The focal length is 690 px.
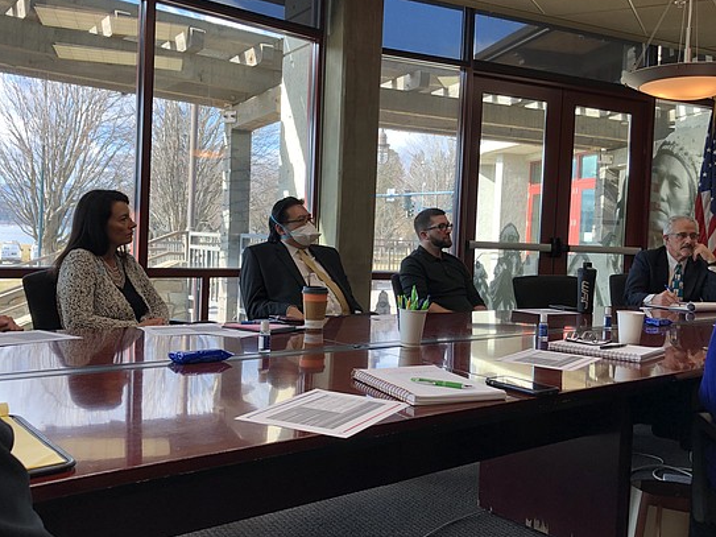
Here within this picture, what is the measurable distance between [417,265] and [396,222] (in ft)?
5.77

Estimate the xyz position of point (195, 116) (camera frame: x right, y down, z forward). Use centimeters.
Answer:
(-108, -101, 470)

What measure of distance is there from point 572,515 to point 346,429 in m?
1.52

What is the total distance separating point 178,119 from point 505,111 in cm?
282

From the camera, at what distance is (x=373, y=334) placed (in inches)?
98.6

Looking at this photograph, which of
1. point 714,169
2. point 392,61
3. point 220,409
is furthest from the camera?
point 714,169

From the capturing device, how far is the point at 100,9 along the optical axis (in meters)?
4.31

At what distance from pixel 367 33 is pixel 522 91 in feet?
5.46

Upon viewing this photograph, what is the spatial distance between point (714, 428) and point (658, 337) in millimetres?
1070

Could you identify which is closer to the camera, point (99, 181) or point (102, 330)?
point (102, 330)

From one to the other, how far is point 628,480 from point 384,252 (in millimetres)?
3426

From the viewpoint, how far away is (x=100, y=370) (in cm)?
172

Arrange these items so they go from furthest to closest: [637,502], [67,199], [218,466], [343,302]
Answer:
[67,199] > [343,302] > [637,502] > [218,466]

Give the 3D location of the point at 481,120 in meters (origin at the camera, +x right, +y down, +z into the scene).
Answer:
(1.05, -1.25, 5.83)

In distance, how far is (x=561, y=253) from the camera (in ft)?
20.2

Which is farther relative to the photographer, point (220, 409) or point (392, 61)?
point (392, 61)

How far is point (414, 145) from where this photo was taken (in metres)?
5.63

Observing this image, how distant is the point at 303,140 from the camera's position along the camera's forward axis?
5.19 m

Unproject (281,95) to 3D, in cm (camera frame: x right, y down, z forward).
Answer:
(-56, -126, 510)

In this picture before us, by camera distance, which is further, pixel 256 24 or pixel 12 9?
pixel 256 24

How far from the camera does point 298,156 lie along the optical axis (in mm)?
5157

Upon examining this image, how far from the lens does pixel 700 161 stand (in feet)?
22.4

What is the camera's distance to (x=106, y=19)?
14.2 ft
